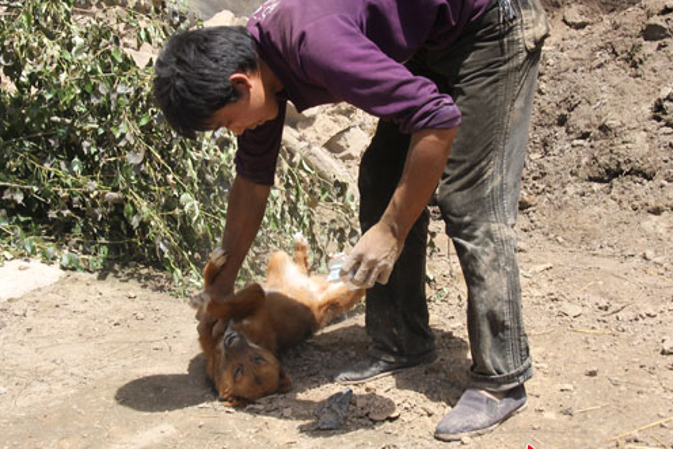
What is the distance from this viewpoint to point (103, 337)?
424 centimetres

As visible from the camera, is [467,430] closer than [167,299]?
Yes

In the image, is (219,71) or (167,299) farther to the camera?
(167,299)

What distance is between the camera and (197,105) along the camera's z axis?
8.21 feet

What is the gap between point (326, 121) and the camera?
639cm

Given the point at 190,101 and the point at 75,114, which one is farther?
the point at 75,114

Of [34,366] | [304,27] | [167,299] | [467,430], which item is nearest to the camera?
[304,27]

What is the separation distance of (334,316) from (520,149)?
178 cm

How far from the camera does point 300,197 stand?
16.1 ft

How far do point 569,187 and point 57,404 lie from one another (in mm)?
3735

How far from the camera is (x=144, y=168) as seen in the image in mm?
4769

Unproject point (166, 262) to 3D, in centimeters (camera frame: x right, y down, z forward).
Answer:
(-105, 23, 489)

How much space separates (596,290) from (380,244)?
2.19 m

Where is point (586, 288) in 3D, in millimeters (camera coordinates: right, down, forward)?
(1375, 350, 4429)

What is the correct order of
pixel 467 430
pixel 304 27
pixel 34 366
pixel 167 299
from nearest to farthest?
pixel 304 27, pixel 467 430, pixel 34 366, pixel 167 299

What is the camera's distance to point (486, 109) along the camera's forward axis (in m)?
2.95

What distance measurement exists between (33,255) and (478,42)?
316 cm

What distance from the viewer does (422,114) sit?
8.11 feet

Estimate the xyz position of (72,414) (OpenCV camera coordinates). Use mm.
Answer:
(-1130, 813, 3416)

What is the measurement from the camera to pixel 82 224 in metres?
5.02

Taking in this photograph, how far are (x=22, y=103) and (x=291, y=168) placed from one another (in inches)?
69.0

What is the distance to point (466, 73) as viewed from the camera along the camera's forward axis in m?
2.96

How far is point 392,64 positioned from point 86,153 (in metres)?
3.05
